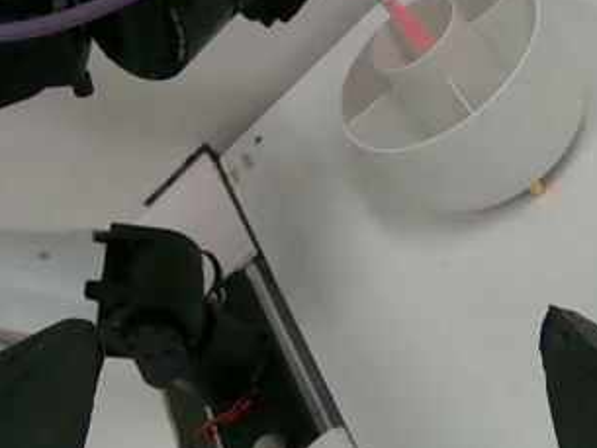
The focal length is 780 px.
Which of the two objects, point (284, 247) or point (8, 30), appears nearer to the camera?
point (8, 30)

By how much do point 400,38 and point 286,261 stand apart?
0.22m

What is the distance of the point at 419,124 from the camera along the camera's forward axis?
0.50 metres

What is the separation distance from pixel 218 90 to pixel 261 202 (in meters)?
0.15

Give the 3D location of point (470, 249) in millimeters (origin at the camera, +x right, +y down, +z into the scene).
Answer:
(115, 17, 508)

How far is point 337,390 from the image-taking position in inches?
20.44

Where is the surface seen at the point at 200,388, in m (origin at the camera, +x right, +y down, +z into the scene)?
(-0.069, 0.116, 0.553)

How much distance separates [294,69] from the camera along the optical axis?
31.58 inches

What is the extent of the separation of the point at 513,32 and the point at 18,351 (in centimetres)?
42.2

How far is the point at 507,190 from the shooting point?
0.48 m

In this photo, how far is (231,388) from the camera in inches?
21.98

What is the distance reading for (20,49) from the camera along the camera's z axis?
0.35 metres

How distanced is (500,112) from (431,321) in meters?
0.14

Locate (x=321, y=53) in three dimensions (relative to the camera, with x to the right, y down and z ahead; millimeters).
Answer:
(25, -176, 802)

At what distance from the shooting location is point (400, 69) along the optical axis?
1.521 feet

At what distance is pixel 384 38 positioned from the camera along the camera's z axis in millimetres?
494

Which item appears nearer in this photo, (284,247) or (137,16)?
(137,16)

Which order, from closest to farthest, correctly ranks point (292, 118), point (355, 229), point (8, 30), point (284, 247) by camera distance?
1. point (8, 30)
2. point (355, 229)
3. point (284, 247)
4. point (292, 118)

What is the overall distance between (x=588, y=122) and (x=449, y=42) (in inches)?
4.68

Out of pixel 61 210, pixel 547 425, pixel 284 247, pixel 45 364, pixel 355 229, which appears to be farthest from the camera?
pixel 61 210

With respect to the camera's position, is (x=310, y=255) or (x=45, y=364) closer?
(x=45, y=364)

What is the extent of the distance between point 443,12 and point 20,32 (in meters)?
0.26

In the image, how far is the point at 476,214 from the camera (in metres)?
0.52
